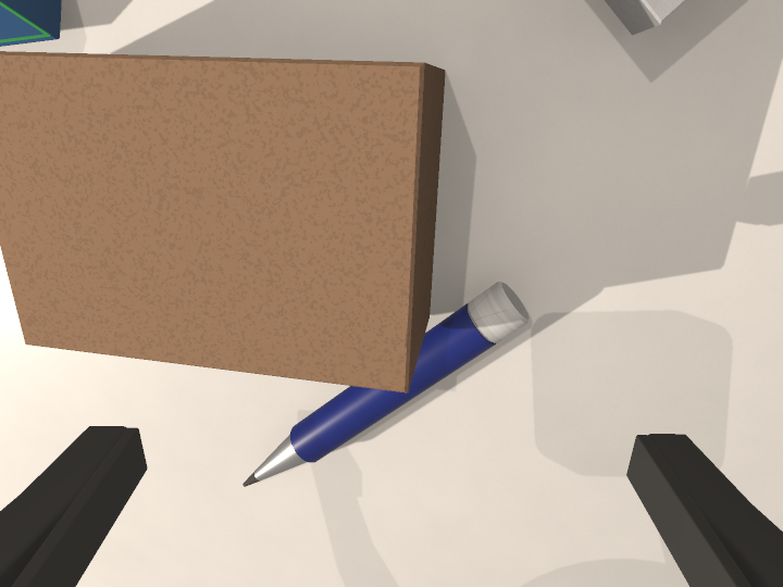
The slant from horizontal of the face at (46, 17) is 90 degrees.
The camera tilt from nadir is 24 degrees.
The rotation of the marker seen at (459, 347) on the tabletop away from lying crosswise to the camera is 41 degrees.
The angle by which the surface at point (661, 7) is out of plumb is 90 degrees.
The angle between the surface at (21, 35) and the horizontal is 65 degrees.
